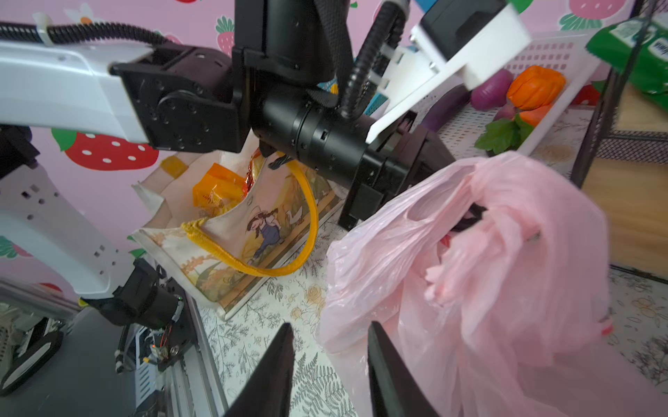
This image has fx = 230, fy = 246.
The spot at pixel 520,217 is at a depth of 8.7 centimeters.
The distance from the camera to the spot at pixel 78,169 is 54.7 centimeters.
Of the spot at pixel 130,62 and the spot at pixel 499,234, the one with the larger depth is the spot at pixel 130,62.
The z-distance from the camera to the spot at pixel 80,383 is 45.5 centimeters.
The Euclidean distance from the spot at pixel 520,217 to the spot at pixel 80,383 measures 74.4 centimeters.
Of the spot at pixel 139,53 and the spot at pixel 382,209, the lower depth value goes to the spot at pixel 382,209.
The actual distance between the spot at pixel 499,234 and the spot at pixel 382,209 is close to 6.9 centimeters.
